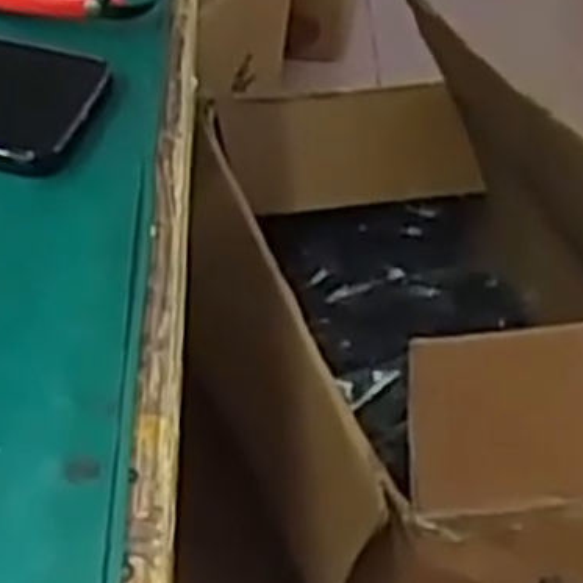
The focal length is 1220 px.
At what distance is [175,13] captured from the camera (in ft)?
1.799

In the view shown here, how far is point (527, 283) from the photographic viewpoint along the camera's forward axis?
138.3 cm

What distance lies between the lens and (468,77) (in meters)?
1.302

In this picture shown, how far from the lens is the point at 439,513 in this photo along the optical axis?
3.070 feet

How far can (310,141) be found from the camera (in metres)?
1.341

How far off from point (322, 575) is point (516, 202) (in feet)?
1.858

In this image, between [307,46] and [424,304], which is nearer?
[424,304]

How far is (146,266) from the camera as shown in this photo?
428mm

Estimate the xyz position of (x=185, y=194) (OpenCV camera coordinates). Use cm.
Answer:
(-4.0, -3.7, 45.9)

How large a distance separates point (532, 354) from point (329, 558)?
0.236 meters

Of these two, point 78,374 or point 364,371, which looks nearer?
point 78,374

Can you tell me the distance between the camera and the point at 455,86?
1.373 meters

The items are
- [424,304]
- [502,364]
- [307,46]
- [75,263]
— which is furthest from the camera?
[307,46]

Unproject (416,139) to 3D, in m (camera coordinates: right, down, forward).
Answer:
(0.141, -0.172, 1.386)

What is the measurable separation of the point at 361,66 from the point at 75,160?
154.9 centimetres

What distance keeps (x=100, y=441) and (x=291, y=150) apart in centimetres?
98.5

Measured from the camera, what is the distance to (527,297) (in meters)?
1.364

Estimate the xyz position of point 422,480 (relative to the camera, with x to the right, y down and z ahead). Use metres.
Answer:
(0.096, 0.139, 0.923)

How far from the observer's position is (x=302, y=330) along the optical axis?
42.64 inches

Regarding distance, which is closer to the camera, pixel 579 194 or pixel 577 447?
pixel 577 447

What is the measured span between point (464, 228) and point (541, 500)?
0.531 meters

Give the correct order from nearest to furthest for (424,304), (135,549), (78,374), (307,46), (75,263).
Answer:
(135,549)
(78,374)
(75,263)
(424,304)
(307,46)

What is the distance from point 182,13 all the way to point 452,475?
48.0 centimetres
